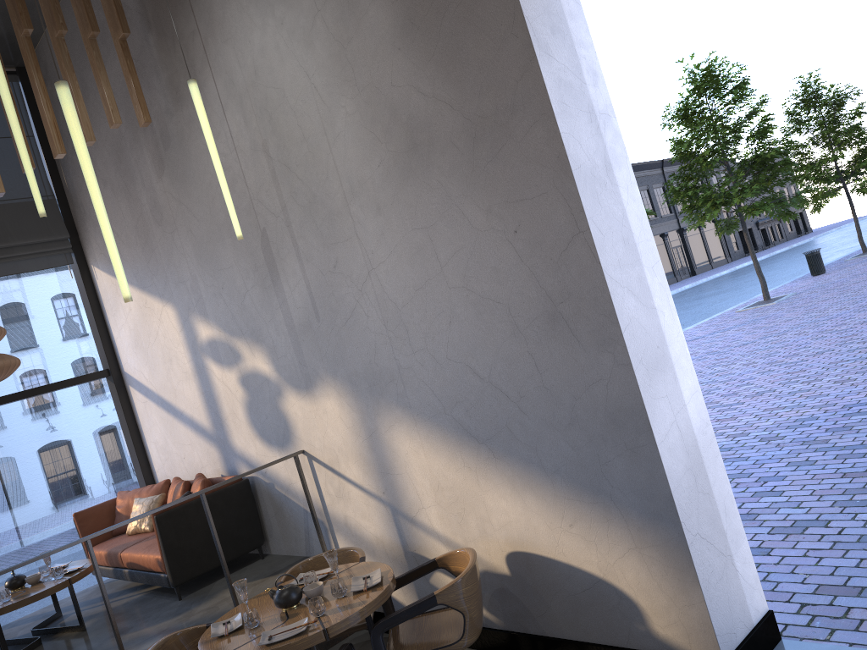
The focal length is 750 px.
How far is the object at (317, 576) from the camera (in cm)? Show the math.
Edges: (296, 581), (331, 569)
Real size: about 22.1 cm
Size in the image = sqrt((331 - 296)^2 + (581 - 569)^2) = 37 px
Distance = focal length * real size / size in the image = 750 * 22.1 / 37 = 448.0 cm
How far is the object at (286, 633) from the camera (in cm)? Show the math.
Edges: (259, 641), (307, 624)
Real size: about 25.0 cm
Size in the image = sqrt((307 - 259)^2 + (641 - 624)^2) = 51 px
Distance = focal length * real size / size in the image = 750 * 25.0 / 51 = 367.6 cm
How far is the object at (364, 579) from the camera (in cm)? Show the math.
Edges: (351, 586), (381, 576)
Real size: about 17.5 cm
Size in the image = sqrt((381 - 351)^2 + (586 - 576)^2) = 32 px
Distance = focal length * real size / size in the image = 750 * 17.5 / 32 = 410.2 cm
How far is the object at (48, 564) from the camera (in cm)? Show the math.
Edges: (46, 555), (52, 579)
Real size: about 19.5 cm
Size in the image = sqrt((52 - 46)^2 + (579 - 555)^2) = 25 px
Distance = focal length * real size / size in the image = 750 * 19.5 / 25 = 585.0 cm
